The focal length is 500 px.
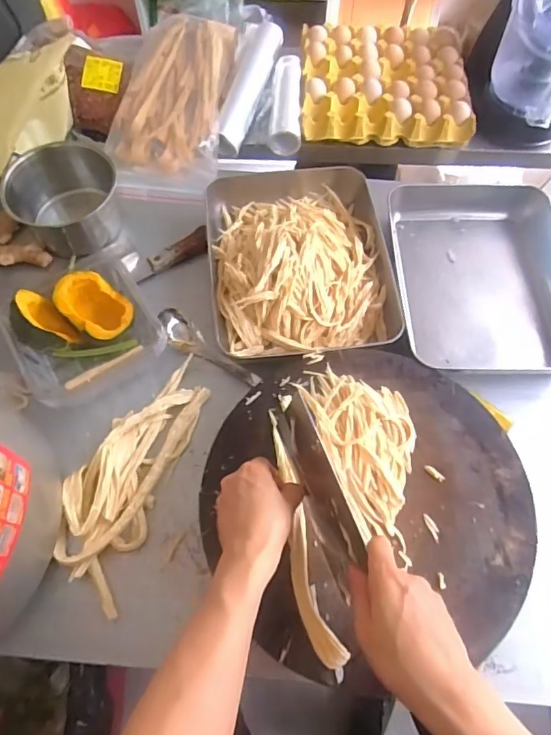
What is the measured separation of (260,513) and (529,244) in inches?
22.10

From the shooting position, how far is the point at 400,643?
343mm

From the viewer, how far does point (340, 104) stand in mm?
879

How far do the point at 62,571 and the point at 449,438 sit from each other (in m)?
0.447

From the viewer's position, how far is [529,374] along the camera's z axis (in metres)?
0.621

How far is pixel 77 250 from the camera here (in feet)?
2.344

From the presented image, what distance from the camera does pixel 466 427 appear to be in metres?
0.565

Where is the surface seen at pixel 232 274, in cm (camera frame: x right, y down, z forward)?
(-5.5, -12.0, 64.6)

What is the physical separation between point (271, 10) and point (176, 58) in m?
0.839

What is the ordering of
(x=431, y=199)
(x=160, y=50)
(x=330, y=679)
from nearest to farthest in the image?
(x=330, y=679) < (x=431, y=199) < (x=160, y=50)

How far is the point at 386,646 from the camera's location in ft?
1.139

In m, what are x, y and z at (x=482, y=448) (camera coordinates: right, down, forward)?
(0.228, 0.089, 0.550)

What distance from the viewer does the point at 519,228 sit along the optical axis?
2.401ft

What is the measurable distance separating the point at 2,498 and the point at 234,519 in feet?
0.642

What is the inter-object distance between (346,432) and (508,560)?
0.667ft

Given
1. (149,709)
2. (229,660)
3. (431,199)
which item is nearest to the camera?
(149,709)

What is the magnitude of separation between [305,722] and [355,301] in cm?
105.1

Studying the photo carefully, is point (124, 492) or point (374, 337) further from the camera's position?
point (374, 337)

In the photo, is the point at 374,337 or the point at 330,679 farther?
the point at 374,337

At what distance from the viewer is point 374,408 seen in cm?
54.5

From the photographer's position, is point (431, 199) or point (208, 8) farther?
point (208, 8)

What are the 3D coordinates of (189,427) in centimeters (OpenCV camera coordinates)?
(-10.5, 7.4, 61.1)

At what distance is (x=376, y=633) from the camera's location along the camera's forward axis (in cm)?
35.7
